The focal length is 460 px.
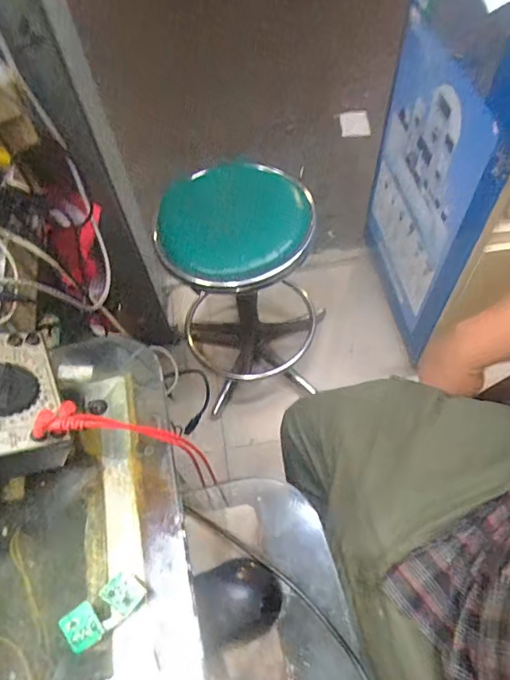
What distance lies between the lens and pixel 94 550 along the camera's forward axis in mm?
328

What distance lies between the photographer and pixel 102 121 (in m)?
1.119

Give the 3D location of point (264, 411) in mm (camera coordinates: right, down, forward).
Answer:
(25, 195, 1259)

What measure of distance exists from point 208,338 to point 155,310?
176mm

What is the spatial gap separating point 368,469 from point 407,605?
5.95 inches

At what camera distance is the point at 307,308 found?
4.690ft

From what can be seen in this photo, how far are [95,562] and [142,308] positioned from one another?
1.028 m

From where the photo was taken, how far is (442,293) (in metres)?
1.057

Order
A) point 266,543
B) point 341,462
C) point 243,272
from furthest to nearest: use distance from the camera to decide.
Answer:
point 243,272 → point 341,462 → point 266,543

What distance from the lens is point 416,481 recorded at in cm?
52.8

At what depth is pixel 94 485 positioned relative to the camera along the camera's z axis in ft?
1.167

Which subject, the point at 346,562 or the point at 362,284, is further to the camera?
the point at 362,284

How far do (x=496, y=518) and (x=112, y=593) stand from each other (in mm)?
372

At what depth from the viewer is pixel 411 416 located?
0.574 metres

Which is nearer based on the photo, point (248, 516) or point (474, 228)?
point (248, 516)

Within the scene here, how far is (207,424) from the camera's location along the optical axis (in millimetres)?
1246

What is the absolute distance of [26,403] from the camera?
335 millimetres

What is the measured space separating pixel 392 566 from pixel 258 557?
0.489 ft

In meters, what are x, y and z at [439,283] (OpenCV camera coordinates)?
(0.421, -0.128, 1.044)

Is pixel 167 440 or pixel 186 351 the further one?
pixel 186 351

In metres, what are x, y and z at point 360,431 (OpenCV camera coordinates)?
(0.134, 0.116, 0.581)

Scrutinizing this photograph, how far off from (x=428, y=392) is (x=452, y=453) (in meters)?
0.102

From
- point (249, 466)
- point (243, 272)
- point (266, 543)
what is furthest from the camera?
point (249, 466)
